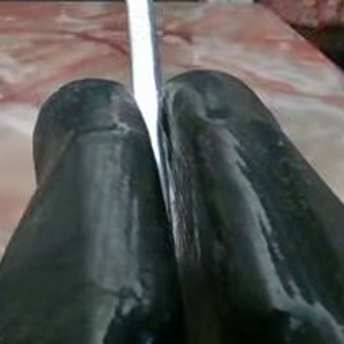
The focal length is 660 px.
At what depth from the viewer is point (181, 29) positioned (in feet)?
2.33

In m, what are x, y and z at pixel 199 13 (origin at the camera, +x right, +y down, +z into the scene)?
(0.031, -0.187, 0.771)

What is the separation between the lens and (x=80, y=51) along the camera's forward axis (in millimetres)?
620

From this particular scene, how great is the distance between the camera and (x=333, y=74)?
23.94 inches

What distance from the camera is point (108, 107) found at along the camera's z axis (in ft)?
0.28

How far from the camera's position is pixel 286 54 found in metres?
0.65

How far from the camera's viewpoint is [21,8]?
761 millimetres

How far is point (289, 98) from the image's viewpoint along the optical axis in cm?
54.3

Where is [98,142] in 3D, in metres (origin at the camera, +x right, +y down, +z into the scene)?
(-0.009, -0.004, 0.078)

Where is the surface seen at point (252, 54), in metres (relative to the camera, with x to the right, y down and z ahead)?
(0.075, -0.114, 0.642)

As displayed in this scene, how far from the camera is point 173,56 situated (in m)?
0.62

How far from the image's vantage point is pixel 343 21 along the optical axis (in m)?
1.34
